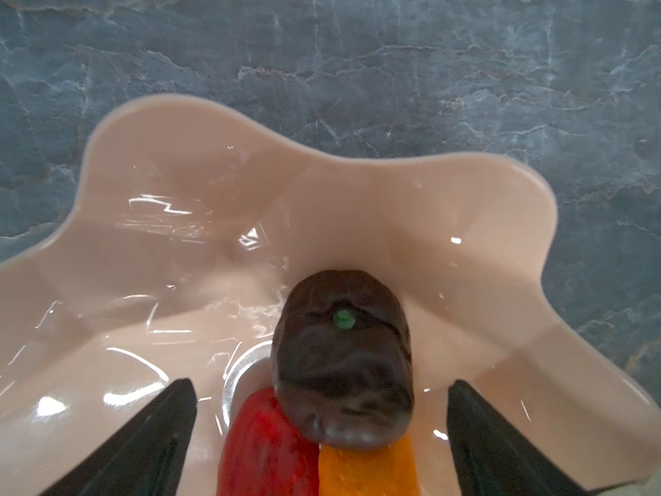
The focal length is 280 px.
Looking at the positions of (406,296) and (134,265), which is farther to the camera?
(406,296)

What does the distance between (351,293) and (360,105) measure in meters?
0.085

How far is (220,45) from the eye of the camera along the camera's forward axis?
0.393 ft

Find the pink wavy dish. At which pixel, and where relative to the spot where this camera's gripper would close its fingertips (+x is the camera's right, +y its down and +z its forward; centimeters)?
(174,206), offset (-4.5, -6.1, -1.0)

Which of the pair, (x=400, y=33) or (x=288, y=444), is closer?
(x=288, y=444)

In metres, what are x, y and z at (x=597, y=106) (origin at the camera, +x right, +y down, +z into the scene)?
(0.139, -0.069, 0.150)

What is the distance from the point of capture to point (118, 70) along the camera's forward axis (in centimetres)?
11.6

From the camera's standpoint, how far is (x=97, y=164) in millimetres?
69

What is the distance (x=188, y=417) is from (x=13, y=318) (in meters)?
0.060

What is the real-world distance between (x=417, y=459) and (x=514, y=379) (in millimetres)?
62

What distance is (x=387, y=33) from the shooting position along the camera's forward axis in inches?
5.07

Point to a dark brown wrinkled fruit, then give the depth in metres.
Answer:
(345, 355), 0.089 metres

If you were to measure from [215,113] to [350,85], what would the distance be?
8.3cm

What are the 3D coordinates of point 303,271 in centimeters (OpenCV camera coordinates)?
(-1.1, 0.9, 11.6)

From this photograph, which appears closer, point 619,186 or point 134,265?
point 134,265

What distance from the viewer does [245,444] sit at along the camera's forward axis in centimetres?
11.4

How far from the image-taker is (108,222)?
0.080m

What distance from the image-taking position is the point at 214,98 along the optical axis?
0.123 metres

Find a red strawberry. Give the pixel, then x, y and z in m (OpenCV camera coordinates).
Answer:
(263, 447), at (-0.027, 0.073, 0.111)

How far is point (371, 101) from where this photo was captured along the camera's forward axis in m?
0.133
